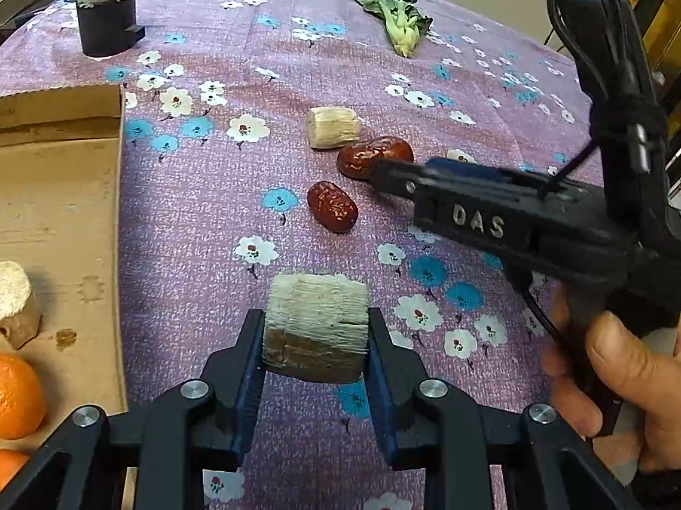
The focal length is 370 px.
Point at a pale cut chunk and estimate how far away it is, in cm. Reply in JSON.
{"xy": [316, 327], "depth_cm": 9.9}
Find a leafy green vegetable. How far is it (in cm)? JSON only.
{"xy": [400, 21], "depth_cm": 37.9}
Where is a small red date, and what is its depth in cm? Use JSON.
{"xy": [332, 206], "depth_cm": 20.0}
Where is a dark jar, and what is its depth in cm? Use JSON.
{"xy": [108, 12], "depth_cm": 24.5}
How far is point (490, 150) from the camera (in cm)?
28.7
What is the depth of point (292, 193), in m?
0.217
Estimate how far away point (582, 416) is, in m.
0.115
